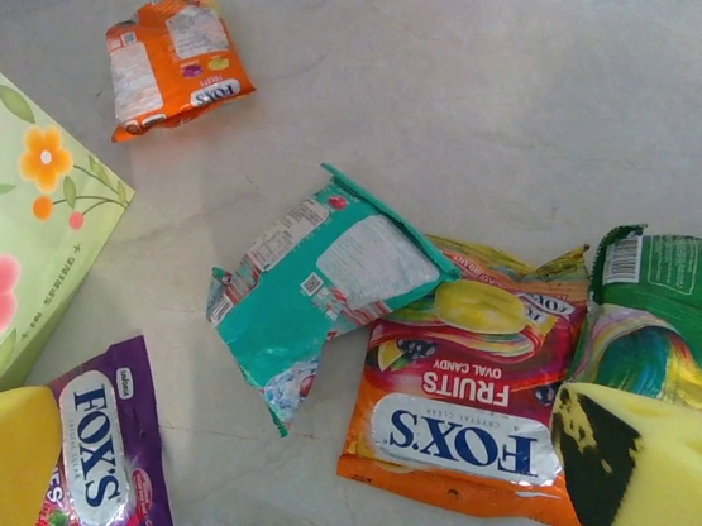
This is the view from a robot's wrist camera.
(1) If the photo were cut vertically halfway between the teal packet @ x=340, y=261 and the green packet @ x=644, y=336, would the teal packet @ x=340, y=261 be on the right or left piece?
1: left 2: right
Solution: 1
(2) Starting from the centre of the picture, which direction leads away from the bag @ x=12, y=209, left or right?
1: right 2: left
Solution: 1
(3) Relative to the green packet @ x=644, y=336, does the orange packet @ x=177, y=67 belong to the foreground or the background of the shot?
1: the background 2: the foreground
Solution: 1
(4) To remove the part of the bag @ x=12, y=209 from the shot by discarding one half, left or right, which half goes?
1: left 2: right
Solution: 1
(5) Scanning the image like a line of English text, which would you come to first, the teal packet @ x=340, y=261 or the green packet @ x=644, y=336?
1: the green packet 2: the teal packet
Solution: 2
